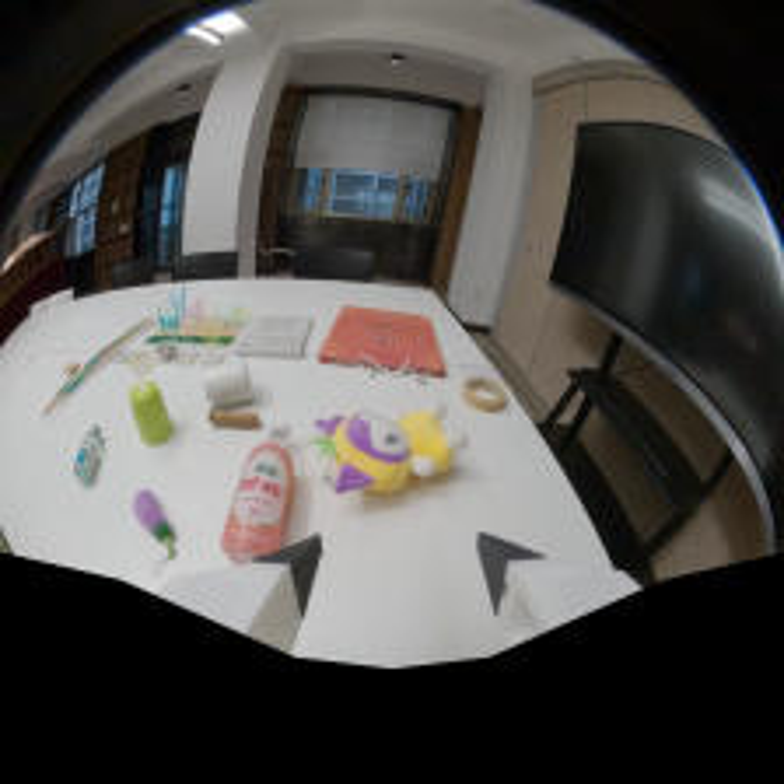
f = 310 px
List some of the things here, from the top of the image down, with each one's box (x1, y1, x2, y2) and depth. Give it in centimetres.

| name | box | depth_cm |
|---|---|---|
| black chair | [294, 245, 374, 284] | 169.6 |
| black chair | [172, 252, 238, 280] | 141.4 |
| red folder | [318, 304, 444, 378] | 80.4 |
| white notebook | [234, 315, 312, 357] | 74.1 |
| white paper roll | [203, 357, 252, 406] | 46.9 |
| beige tape roll | [462, 378, 508, 413] | 66.7 |
| green cylinder | [130, 382, 175, 444] | 37.3 |
| yellow purple plush toy | [315, 402, 469, 494] | 36.9 |
| pink bottle | [220, 430, 294, 564] | 29.3 |
| purple eggplant toy | [133, 490, 175, 560] | 27.1 |

